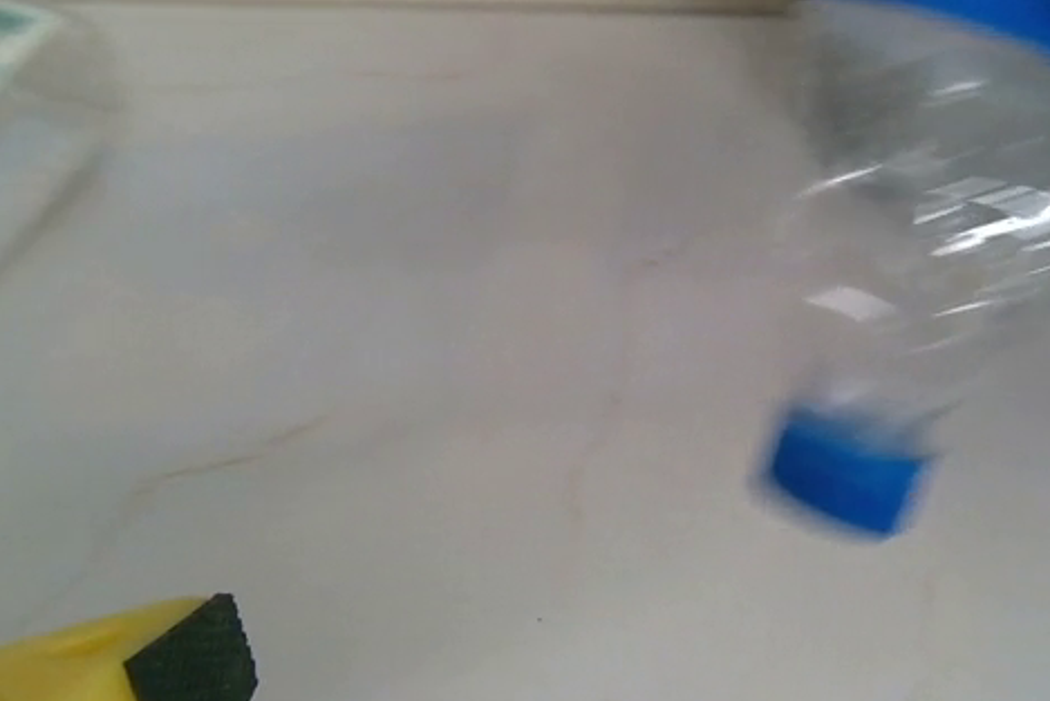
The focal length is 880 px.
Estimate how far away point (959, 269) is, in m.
0.16
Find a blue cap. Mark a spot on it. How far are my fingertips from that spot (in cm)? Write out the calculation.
Where the fingertips would meet: at (674, 640), depth ≈ 9.4 cm
Blue cap: at (845, 471), depth ≈ 16.4 cm
Ahead = object depth − fingertip depth = 16.4 − 9.4 = 7.0 cm
Right of the fingertips ≈ 3.3 cm
Down from the fingertips ≈ -0.5 cm
Straight-line distance = √(ahead² + right² + down²) = √(7.0² + 3.3² + (-0.5)²) = 7.8 cm
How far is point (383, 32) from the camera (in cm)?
52.7
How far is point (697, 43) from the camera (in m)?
0.65
